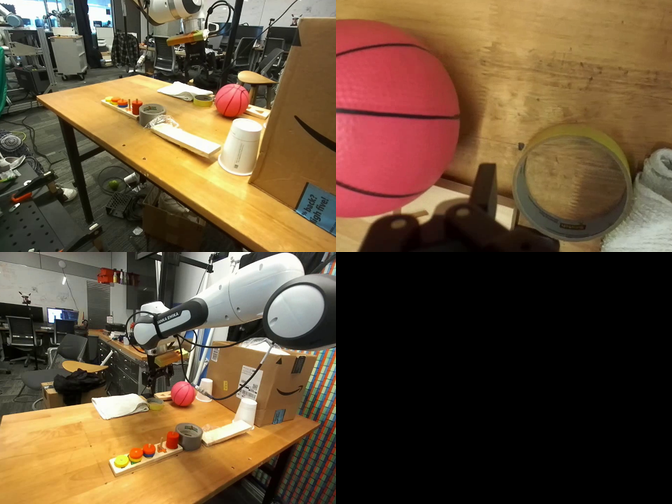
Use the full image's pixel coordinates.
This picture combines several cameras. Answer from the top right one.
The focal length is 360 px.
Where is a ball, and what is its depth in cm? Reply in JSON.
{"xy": [352, 117], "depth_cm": 17.0}
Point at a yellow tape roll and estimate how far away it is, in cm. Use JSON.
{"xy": [574, 228], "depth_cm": 26.6}
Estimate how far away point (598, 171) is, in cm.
25.9
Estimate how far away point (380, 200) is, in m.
0.19
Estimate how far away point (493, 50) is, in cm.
24.8
